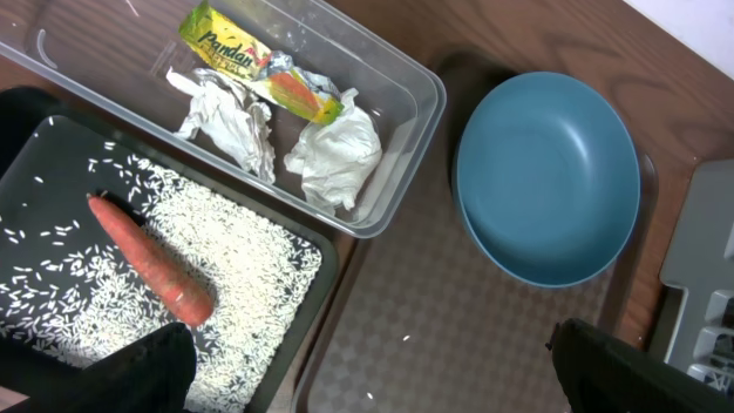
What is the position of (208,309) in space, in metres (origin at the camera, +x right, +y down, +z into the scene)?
(-0.128, 0.082, 0.306)

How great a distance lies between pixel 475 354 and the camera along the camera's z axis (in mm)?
377

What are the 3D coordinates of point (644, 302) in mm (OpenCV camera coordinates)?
(321, 111, 433)

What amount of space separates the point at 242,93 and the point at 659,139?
1.573ft

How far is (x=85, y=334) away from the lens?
0.972 ft

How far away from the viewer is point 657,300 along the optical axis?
0.437 m

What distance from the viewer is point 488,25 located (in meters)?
0.404

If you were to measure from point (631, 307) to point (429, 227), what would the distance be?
26.5 cm

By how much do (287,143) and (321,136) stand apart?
1.42 inches

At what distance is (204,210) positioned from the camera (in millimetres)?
322

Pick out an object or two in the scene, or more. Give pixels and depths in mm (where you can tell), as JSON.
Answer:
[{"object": "black tray", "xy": [327, 248], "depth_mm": 346}, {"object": "wrapper", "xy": [257, 66], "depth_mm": 315}, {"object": "carrot", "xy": [151, 259], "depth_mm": 293}, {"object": "clear tub", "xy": [403, 89]}]

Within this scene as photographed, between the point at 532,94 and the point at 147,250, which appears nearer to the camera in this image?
the point at 147,250

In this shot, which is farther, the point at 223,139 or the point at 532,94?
the point at 532,94

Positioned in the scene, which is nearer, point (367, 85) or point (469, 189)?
point (367, 85)

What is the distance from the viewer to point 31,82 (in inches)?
11.83

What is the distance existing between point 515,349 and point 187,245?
1.085ft

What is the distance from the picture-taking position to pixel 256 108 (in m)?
0.305

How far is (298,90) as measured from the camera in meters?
0.287
